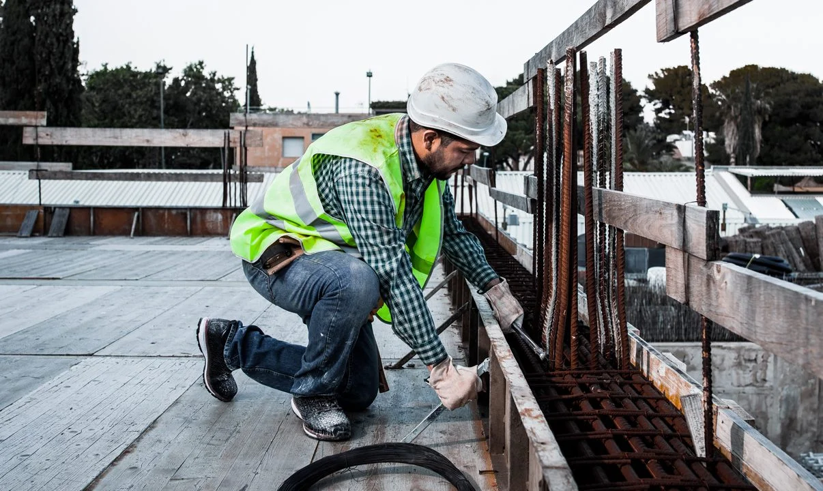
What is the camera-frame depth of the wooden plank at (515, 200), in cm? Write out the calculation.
Edge pixels: (488, 190), (535, 207)
Physical size across the line of sight ≈ 31.9 cm
Size in the image = √((535 − 488)² + (207 − 190)²) = 50 px
Focal length ≈ 790 px
Depth = focal length × physical size ÷ size in the image = 790 × 31.9 ÷ 50 = 504.0 cm
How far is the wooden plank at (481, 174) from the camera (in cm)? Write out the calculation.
Edge pixels: (468, 169), (495, 180)
Physical size across the line of sight ≈ 25.9 cm
Size in the image = √((495 − 468)² + (180 − 169)²) = 29 px
Depth = focal length × physical size ÷ size in the image = 790 × 25.9 ÷ 29 = 705.6 cm
